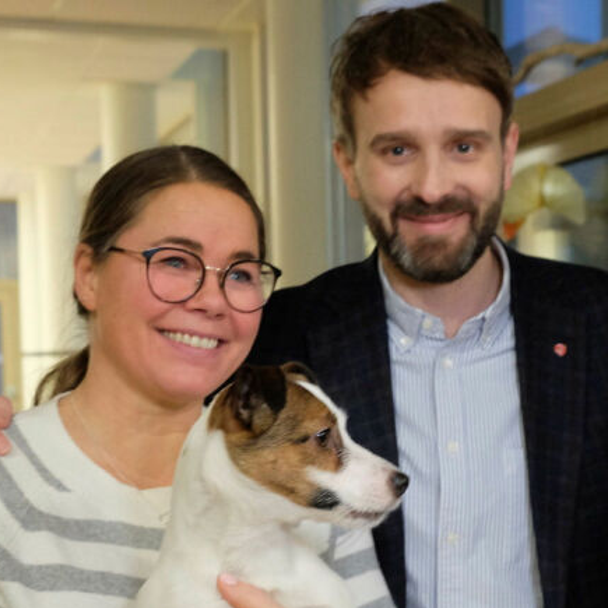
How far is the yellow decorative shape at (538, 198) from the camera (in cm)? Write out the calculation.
Opposite edges: (503, 206), (586, 206)
Physical size ~ 27.6 cm
Size in the image = 586 - 503 = 83 px
Focal length ~ 1190 px
Distance from the camera = focal length * physical size / size in the image = 1190 * 27.6 / 83 = 395.7 cm
